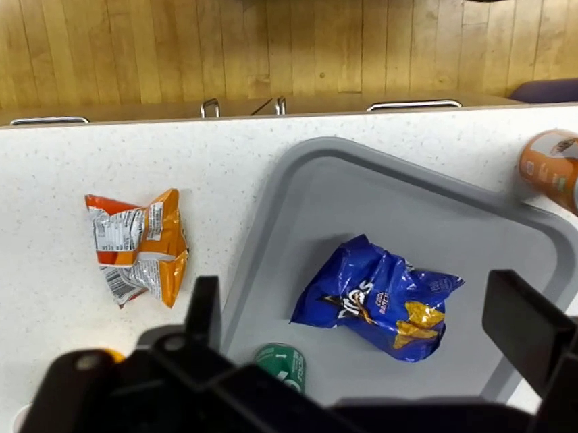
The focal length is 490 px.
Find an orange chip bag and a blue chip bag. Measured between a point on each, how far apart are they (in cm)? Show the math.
Orange chip bag: pixel (140, 243), depth ≈ 45.2 cm
Blue chip bag: pixel (368, 294), depth ≈ 45.8 cm
Offset in the image plane ≈ 21.5 cm
Depth offset = 45.8 - 45.2 = 0.6 cm
Distance = √(offset in the image plane² + depth offset²) = √(21.5² + 0.6²) = 21.5 cm
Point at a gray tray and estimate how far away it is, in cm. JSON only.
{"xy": [344, 191], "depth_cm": 46.7}
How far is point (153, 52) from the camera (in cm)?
131.6
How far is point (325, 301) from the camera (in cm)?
47.2
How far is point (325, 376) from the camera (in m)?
0.535
